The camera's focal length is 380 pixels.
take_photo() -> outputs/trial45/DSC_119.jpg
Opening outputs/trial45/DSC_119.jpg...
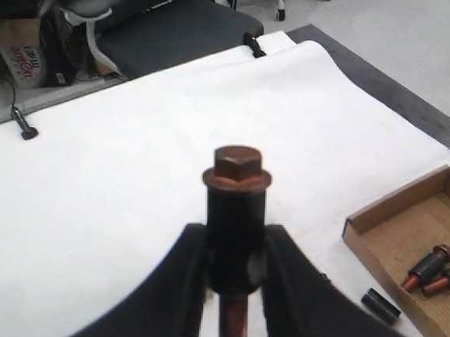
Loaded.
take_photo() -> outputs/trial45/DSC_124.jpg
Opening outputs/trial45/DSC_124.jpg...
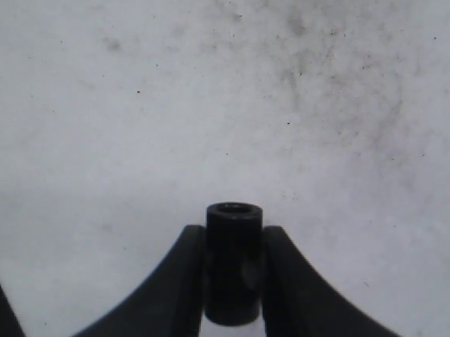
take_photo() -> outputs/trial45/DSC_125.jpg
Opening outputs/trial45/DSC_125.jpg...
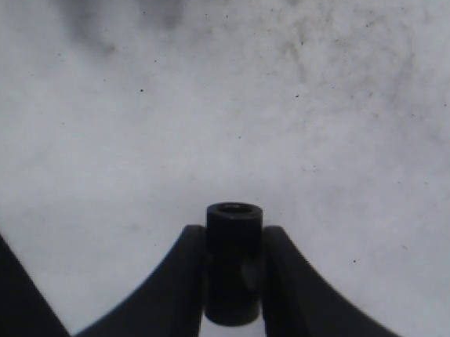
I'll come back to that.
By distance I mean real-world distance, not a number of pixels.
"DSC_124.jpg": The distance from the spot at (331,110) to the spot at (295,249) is 8.3 inches.
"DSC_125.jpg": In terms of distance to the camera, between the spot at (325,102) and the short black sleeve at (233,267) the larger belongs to the spot at (325,102).
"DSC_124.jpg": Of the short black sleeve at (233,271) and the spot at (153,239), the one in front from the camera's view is the short black sleeve at (233,271).
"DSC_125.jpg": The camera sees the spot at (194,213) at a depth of 10.5 inches.
